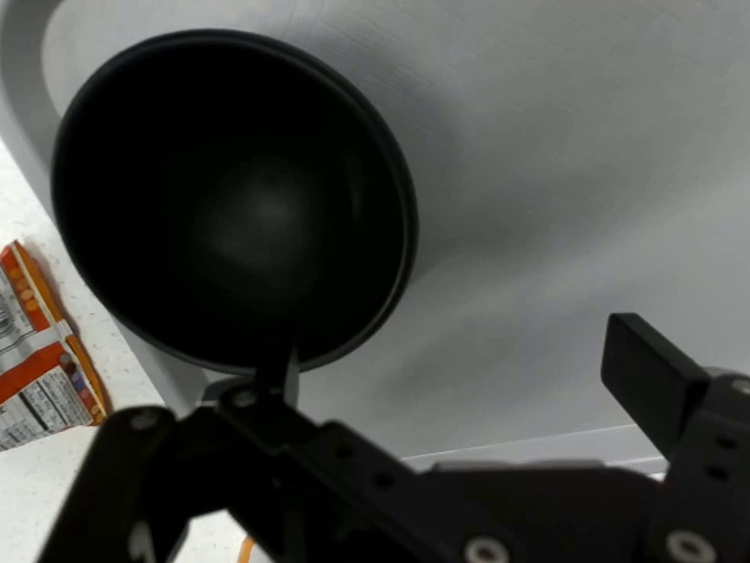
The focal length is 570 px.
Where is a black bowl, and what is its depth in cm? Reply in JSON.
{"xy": [233, 196], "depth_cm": 23.3}
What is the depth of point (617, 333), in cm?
15.2
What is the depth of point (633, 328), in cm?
14.5
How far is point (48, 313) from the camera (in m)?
0.29
